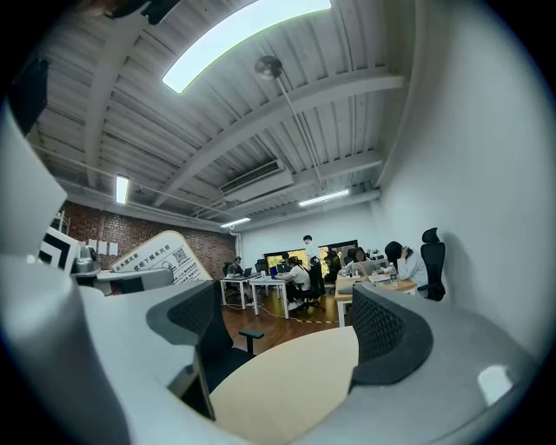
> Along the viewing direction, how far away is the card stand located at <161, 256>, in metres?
0.15 meters.
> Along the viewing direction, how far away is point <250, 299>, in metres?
3.19 meters.
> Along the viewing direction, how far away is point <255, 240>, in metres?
5.20 meters.
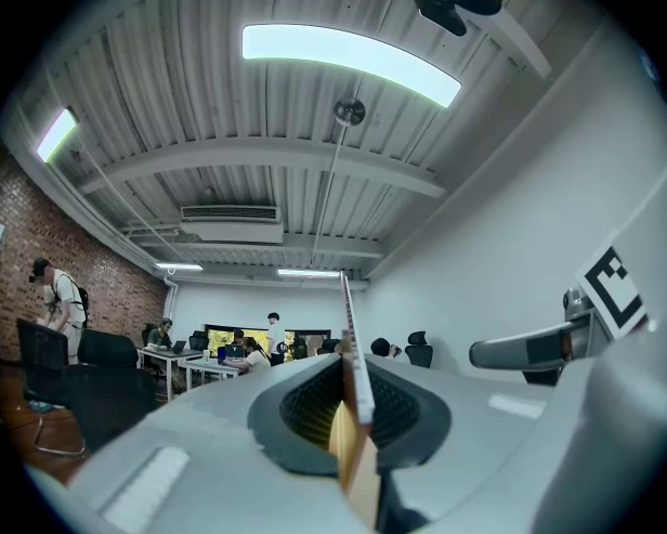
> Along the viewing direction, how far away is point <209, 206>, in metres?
1.78 meters.
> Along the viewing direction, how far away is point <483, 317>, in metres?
1.16 meters.
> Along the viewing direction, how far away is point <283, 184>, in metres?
1.89 meters.
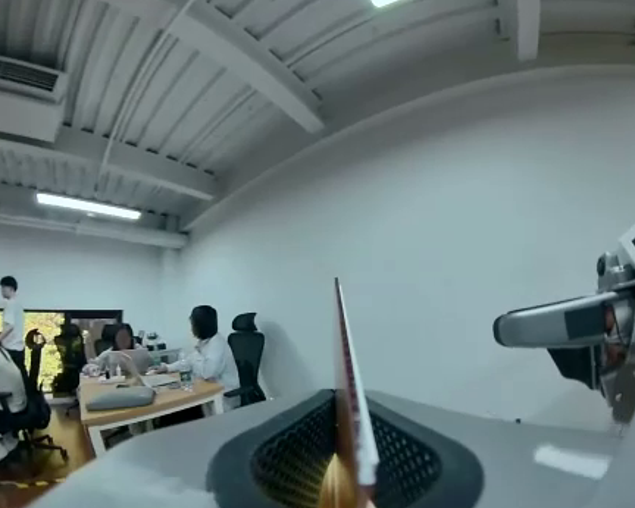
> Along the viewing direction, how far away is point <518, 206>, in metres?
1.00 meters.
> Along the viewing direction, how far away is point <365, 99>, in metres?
1.56 meters.
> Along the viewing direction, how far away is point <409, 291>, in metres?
1.31 meters.
